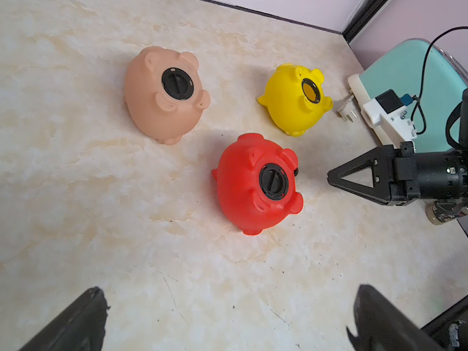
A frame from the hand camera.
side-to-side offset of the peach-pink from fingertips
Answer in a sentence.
The lateral offset of the peach-pink from the gripper fingertips is 6.2 cm to the left.
